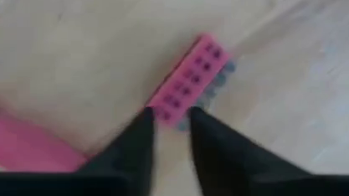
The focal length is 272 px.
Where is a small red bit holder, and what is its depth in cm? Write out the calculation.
Pixel: (187, 83)
Endpoints: (173, 68), (203, 93)
Apparent size = √((203 − 173)² + (93 − 68)²) = 39 px
Actual size ≈ 1.9 cm
Distance = focal length × actual size ÷ apparent size = 272 × 1.9 ÷ 39 = 13.3 cm
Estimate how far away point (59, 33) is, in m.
0.134
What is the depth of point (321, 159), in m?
0.161
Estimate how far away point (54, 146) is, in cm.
13.8
